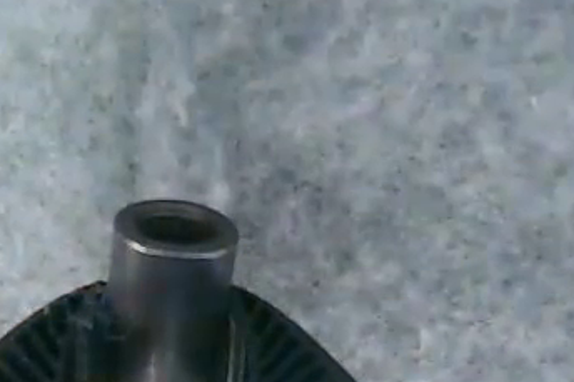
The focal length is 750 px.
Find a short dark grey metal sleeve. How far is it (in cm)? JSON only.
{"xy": [172, 246], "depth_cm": 10.8}
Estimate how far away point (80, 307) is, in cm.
11.9
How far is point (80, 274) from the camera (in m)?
0.141
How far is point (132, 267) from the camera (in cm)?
10.9
